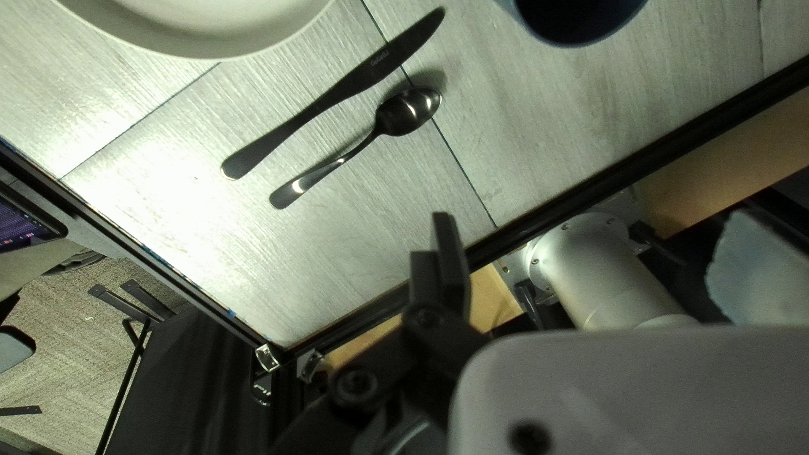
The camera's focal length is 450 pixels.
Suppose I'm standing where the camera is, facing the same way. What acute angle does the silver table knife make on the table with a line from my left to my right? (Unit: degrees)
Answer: 32 degrees
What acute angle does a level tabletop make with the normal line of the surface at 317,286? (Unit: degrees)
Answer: 90 degrees
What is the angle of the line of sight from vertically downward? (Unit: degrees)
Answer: 38 degrees
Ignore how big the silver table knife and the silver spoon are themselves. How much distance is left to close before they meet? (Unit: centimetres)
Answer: 1.6 cm
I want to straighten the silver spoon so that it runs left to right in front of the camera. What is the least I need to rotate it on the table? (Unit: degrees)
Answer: 31 degrees
